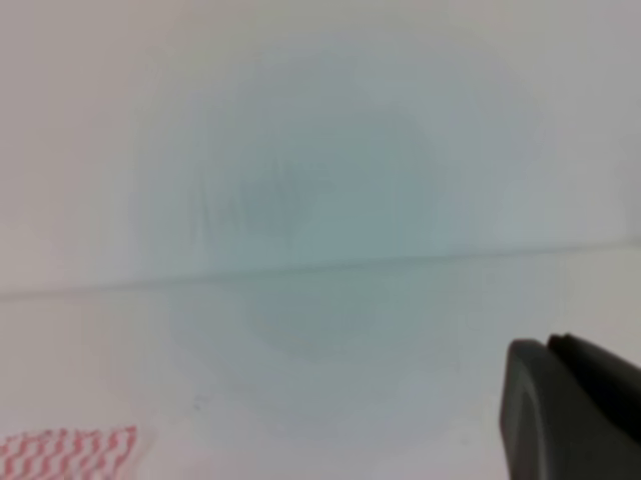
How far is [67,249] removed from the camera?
0.784m

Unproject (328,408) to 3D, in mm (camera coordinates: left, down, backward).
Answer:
(-15, 120, -483)

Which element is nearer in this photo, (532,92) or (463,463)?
(463,463)

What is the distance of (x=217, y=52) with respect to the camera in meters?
0.683

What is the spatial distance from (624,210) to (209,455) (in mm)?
562

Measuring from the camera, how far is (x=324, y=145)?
718 millimetres

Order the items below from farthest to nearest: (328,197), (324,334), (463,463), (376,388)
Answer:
(328,197)
(324,334)
(376,388)
(463,463)

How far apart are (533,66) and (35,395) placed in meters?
0.606

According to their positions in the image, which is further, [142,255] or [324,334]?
[142,255]

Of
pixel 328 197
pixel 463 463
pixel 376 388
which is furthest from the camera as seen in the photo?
pixel 328 197

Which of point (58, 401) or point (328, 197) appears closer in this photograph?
point (58, 401)

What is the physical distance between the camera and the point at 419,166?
0.722 m

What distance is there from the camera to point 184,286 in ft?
2.585

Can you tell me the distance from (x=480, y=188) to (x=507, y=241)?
0.251ft

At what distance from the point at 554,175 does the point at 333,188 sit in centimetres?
25.8

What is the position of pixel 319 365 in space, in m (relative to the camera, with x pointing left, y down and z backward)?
(-0.010, 0.098, -0.550)

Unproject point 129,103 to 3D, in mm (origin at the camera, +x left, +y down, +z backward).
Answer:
(207, -179, -708)

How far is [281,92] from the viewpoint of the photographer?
0.697 m

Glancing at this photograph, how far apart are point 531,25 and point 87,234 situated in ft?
1.886

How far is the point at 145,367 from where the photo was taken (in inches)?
22.96

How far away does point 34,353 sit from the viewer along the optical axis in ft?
2.102

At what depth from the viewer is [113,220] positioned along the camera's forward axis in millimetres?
766

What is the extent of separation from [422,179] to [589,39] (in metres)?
0.228
